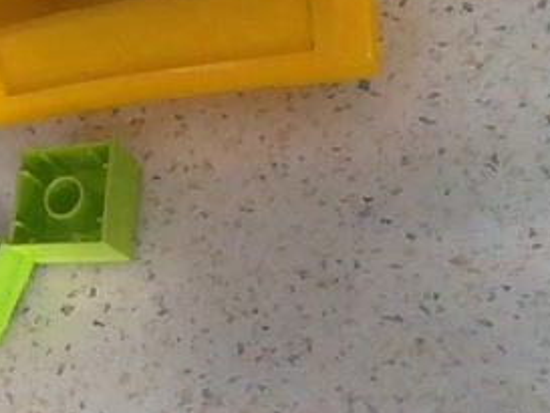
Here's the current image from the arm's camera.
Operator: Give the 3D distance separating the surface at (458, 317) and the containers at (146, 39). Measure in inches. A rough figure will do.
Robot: Around 4 inches.
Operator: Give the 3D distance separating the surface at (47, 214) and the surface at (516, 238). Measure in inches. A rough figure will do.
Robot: Around 5 inches.
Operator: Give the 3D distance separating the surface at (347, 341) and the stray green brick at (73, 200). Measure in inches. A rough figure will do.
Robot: Around 4 inches.
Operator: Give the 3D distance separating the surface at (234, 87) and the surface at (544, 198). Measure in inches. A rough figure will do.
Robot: Around 3 inches.
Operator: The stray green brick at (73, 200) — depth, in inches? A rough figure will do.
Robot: Maybe 9 inches.
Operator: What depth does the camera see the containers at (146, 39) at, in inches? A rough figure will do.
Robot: 8 inches, roughly.
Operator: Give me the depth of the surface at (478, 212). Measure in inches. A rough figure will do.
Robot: Maybe 9 inches.
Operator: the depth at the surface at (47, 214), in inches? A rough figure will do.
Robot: That's 9 inches.
